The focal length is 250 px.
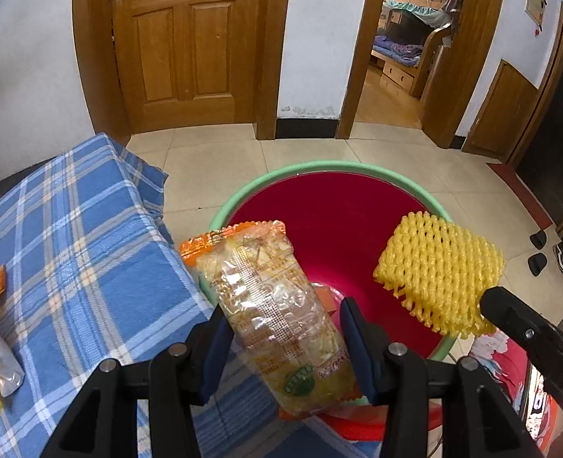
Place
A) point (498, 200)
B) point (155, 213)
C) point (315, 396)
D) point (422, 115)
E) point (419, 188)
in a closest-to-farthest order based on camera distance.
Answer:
point (315, 396), point (419, 188), point (155, 213), point (498, 200), point (422, 115)

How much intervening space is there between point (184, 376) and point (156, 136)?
4.957 ft

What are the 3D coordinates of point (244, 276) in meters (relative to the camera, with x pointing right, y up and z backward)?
(-0.016, -0.020, -0.104)

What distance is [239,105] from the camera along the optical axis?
1.30 metres

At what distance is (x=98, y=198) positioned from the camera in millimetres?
191

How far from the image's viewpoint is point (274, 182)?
0.26 m

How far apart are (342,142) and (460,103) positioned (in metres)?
0.97

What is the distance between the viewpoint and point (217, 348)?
0.08 meters

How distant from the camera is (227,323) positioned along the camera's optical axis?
0.10 m

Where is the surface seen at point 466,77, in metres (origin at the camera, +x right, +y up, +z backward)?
(1.226, 1.041, -1.106)

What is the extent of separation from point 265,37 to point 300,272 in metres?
1.14

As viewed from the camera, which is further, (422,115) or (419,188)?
(422,115)

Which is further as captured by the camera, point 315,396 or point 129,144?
point 129,144

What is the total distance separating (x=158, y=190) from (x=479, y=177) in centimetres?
188.2

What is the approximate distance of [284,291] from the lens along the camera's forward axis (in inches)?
4.01

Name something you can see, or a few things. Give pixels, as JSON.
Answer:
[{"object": "blue plaid table", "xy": [70, 245]}, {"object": "plastic wrapper", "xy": [3, 363]}]

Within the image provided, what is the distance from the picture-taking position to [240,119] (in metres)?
1.37

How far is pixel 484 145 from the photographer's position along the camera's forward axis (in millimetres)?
1498
